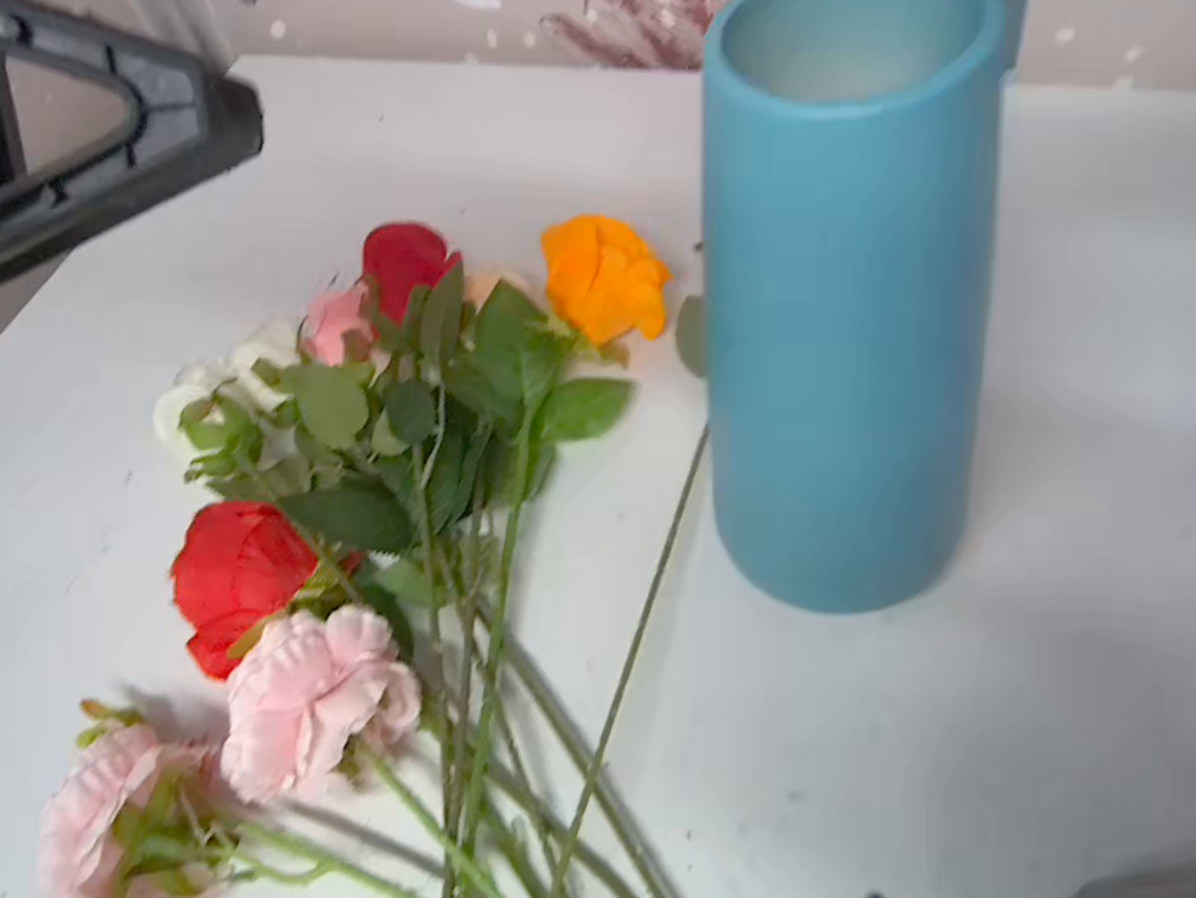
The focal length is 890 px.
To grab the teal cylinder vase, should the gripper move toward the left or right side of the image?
right

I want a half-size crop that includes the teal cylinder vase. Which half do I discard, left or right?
left

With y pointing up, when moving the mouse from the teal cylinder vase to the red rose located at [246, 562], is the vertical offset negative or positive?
negative

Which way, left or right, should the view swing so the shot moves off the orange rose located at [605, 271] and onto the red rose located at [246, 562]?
left

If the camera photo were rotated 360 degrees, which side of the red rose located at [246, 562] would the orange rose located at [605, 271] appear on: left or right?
right

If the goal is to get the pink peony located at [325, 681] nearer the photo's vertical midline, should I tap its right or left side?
left

